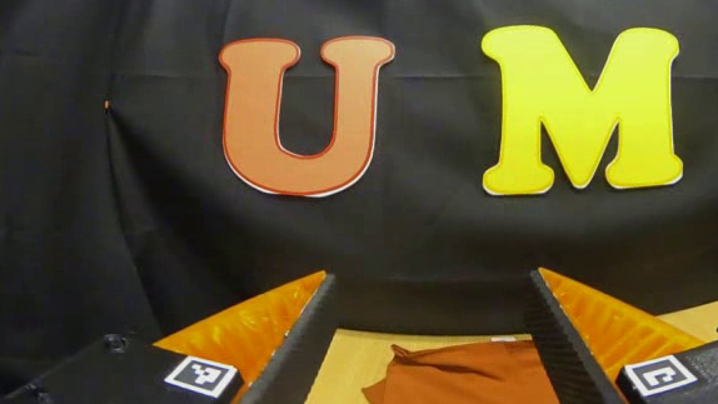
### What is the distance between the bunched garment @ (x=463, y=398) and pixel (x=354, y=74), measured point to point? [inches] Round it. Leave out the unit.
24

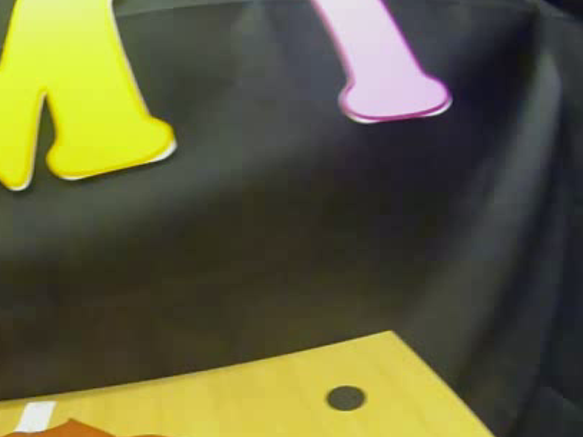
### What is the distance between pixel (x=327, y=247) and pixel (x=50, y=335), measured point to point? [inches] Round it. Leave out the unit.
17

